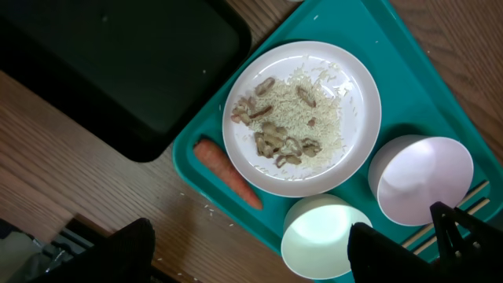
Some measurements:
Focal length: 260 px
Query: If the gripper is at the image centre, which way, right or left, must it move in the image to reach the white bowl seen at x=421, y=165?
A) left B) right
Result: B
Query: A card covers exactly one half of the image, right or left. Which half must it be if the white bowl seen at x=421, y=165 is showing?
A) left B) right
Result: A
